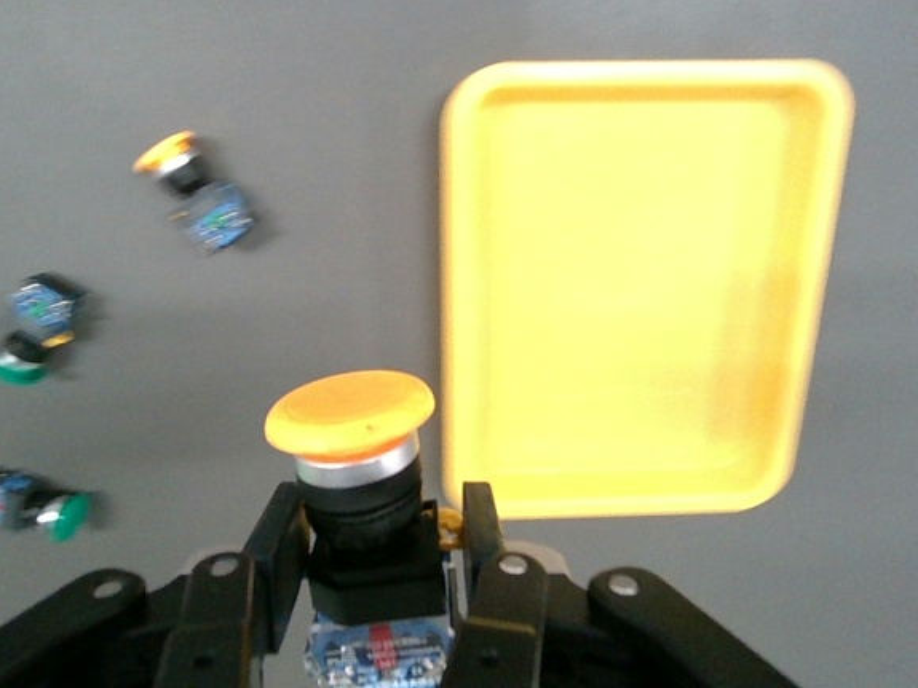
Width-wise, the yellow tray comes in at 0.27 metres.
The yellow tray sits 0.45 metres from the camera.
